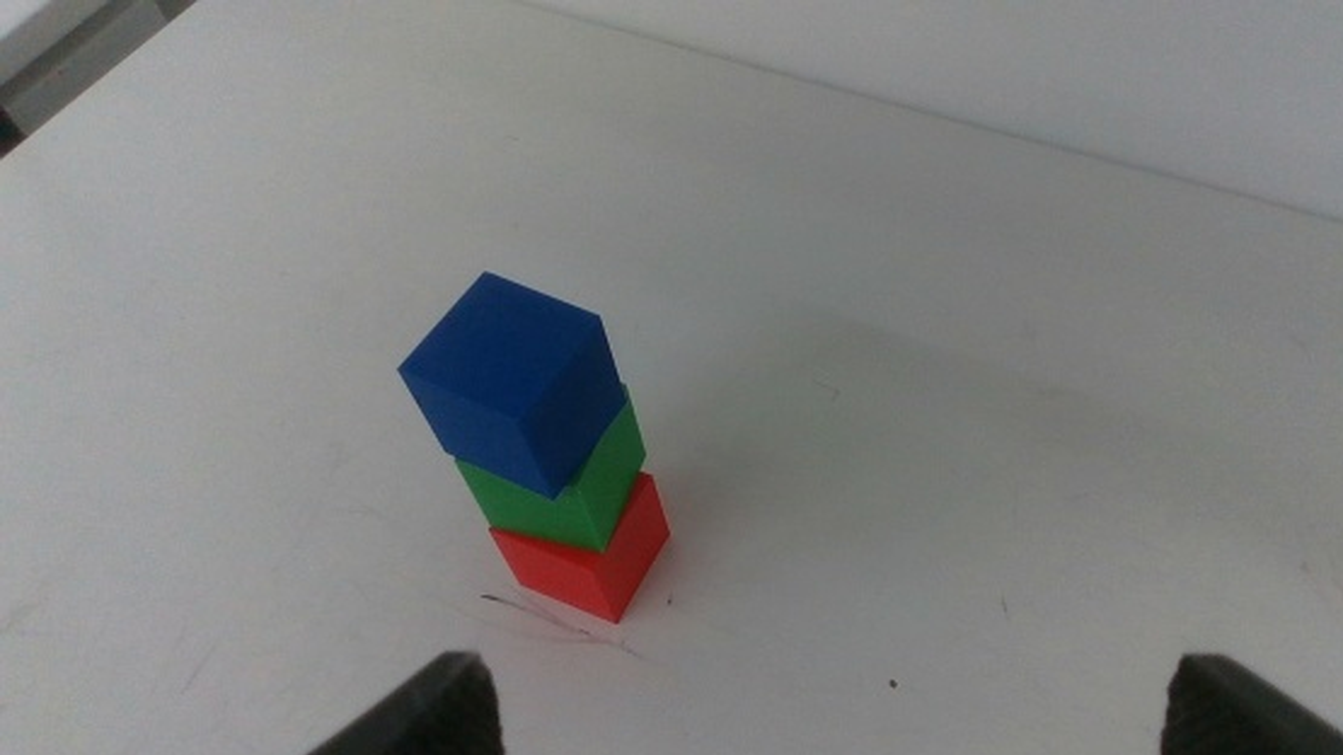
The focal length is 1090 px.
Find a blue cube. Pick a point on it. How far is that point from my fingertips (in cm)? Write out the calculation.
Where the fingertips would meet: pixel (825, 736), depth ≈ 11.9 cm
Blue cube: pixel (509, 373), depth ≈ 36.1 cm
Forward = object depth - fingertip depth = 36.1 - 11.9 = 24.2 cm
Right of the fingertips ≈ -8.9 cm
Down from the fingertips ≈ -5.4 cm
Straight-line distance = √(forward² + right² + down²) = √(24.2² + (-8.9)² + (-5.4)²) = 26.3 cm
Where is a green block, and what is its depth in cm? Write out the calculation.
Pixel: (572, 519)
Edges: (489, 519), (640, 467)
Size in pixels = √((640 - 489)² + (519 - 467)²) = 160 px
Actual size ≈ 6.4 cm
Depth = focal length × actual size / size in pixels = 1090 × 6.4 / 160 = 43.6 cm
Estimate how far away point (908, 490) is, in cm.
50.6
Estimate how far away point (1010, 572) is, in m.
0.48
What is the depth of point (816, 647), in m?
0.46
